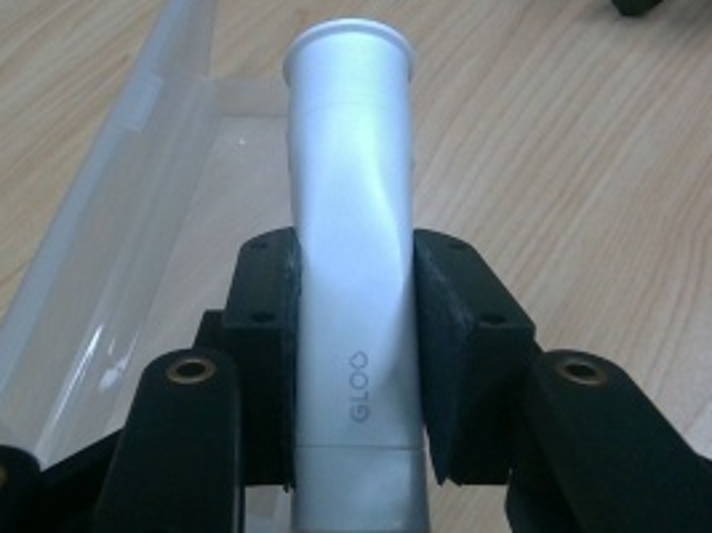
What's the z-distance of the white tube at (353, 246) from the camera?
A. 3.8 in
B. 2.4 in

A

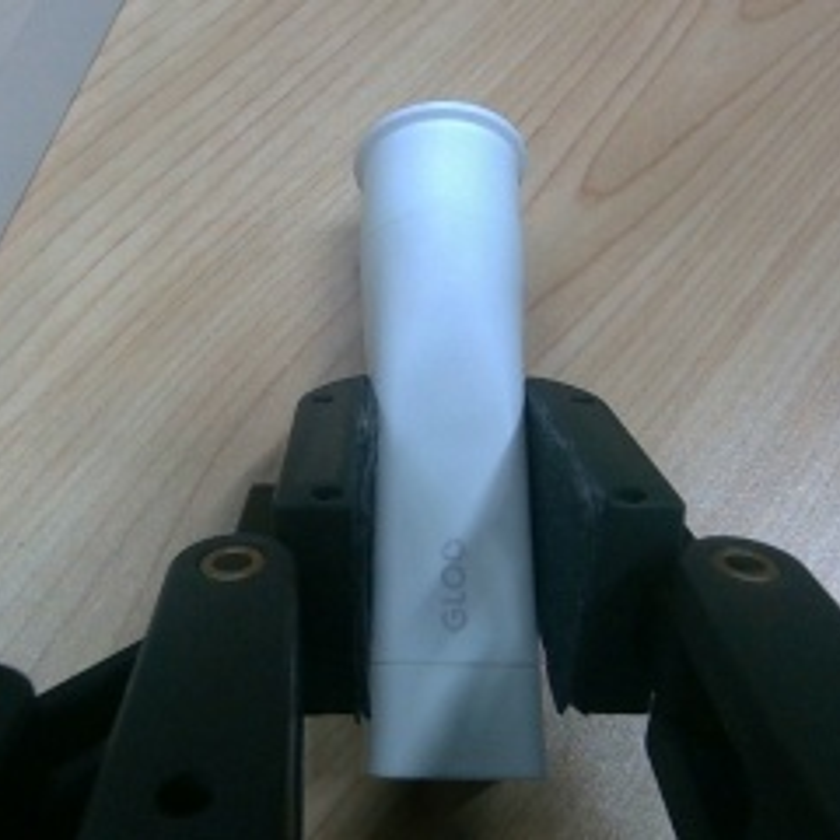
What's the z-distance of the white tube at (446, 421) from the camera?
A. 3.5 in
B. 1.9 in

A

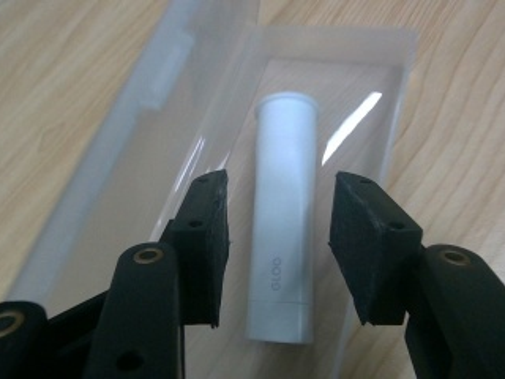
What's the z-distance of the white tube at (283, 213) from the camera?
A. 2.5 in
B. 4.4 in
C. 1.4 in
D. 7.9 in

B

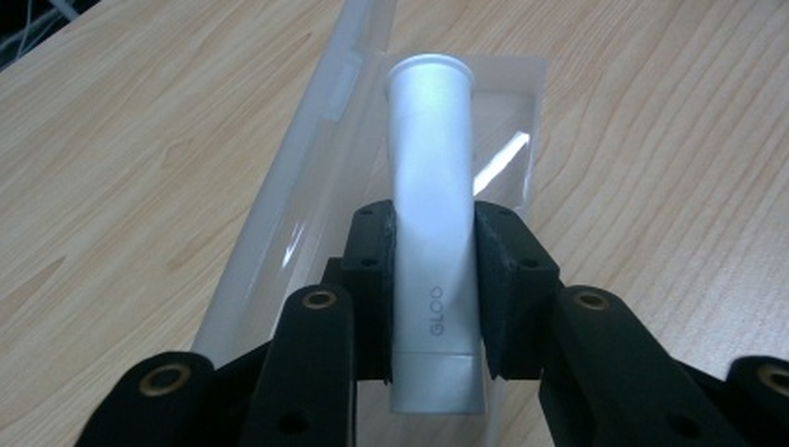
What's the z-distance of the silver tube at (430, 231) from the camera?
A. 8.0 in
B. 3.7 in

B

